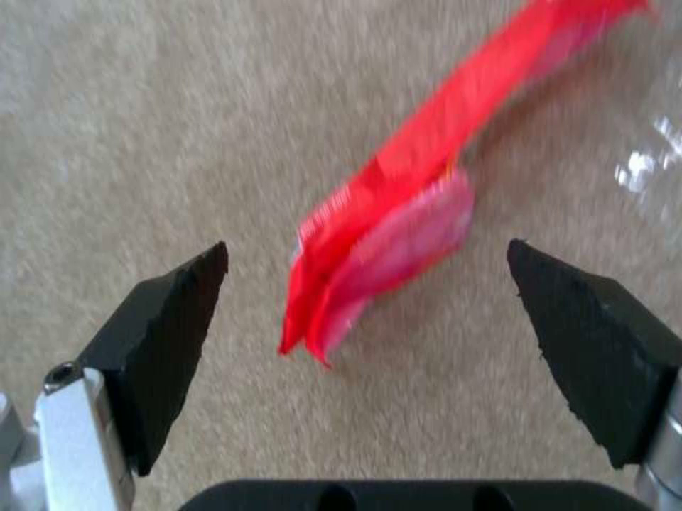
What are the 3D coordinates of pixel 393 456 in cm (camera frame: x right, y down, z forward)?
(3.3, 9.2, 21.6)

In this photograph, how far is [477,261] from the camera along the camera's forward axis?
8.18 inches

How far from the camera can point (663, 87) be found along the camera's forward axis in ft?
0.596

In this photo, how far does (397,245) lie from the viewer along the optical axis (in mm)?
186

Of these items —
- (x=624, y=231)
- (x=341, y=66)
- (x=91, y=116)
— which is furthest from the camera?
(x=91, y=116)

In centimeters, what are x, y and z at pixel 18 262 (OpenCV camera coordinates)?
(-33.2, 0.3, 35.9)

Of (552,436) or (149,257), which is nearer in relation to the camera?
(552,436)

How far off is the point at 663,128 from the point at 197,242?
1.001 feet

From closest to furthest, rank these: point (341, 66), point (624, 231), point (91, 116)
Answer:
point (624, 231)
point (341, 66)
point (91, 116)

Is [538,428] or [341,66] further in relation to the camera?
[341,66]

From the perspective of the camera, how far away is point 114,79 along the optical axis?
0.332m

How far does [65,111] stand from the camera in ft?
1.156

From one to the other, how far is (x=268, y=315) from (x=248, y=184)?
0.078m

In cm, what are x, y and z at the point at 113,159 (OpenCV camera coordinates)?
(-21.2, -7.0, 32.3)

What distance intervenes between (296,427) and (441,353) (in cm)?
10.5

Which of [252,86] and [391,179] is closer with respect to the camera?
[391,179]

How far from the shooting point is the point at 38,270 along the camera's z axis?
0.348 meters

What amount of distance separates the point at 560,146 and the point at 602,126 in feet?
0.070

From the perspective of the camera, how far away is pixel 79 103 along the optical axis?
346 millimetres

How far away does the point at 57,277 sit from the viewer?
0.337 meters

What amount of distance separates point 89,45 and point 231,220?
230 millimetres

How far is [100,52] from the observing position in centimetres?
34.1

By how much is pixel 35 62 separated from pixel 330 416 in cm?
42.7
